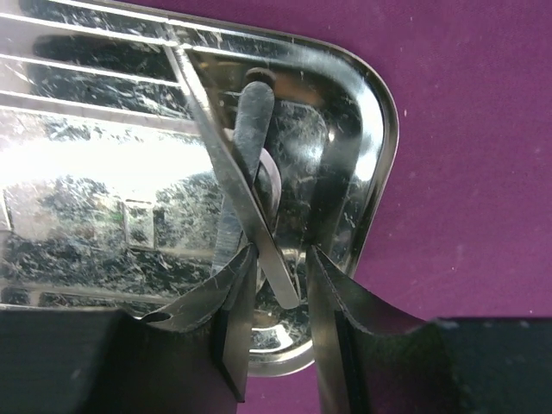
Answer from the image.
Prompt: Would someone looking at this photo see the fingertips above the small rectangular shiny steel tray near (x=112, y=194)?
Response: no

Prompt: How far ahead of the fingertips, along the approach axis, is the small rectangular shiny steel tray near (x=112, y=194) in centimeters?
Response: 1.1

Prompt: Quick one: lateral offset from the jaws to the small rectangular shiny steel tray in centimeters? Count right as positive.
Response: -6.8

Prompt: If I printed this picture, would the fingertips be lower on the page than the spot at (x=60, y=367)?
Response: no

